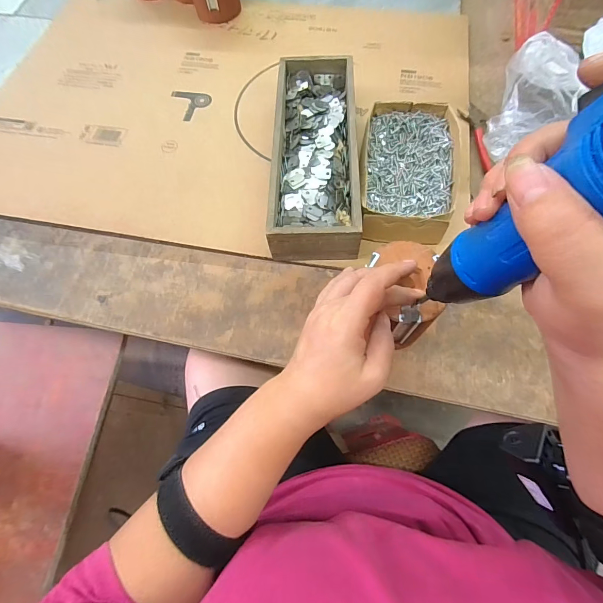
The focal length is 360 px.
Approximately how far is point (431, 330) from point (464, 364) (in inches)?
1.89

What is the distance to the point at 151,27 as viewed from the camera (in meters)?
0.587

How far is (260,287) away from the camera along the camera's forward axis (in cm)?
42.6

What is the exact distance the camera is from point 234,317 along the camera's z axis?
1.361ft

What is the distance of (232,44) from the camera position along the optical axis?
1.844 ft

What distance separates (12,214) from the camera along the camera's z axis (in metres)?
0.455

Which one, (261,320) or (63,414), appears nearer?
(261,320)

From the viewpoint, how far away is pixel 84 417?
0.608 m

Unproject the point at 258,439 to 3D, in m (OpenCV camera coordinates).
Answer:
(-0.028, 0.088, 0.242)

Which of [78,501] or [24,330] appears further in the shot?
[24,330]

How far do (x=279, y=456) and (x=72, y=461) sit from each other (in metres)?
0.500

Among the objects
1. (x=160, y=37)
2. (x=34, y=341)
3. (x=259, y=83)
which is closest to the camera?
(x=259, y=83)

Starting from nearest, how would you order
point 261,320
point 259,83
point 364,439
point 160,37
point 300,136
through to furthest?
point 261,320
point 300,136
point 259,83
point 160,37
point 364,439

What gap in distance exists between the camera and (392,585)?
19.2 centimetres

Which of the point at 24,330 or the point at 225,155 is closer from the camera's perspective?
the point at 225,155

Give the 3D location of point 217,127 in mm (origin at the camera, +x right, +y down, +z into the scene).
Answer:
(-123, -257, 502)

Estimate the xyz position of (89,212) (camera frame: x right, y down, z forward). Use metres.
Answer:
(-0.272, -0.117, 0.455)

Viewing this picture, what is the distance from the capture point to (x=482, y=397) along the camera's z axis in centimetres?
37.0

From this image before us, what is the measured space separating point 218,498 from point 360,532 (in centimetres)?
9.3

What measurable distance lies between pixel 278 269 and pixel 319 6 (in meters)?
0.507

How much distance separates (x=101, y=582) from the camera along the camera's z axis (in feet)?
0.760

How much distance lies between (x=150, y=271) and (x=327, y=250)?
22.1 centimetres

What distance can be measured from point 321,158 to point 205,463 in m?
0.360
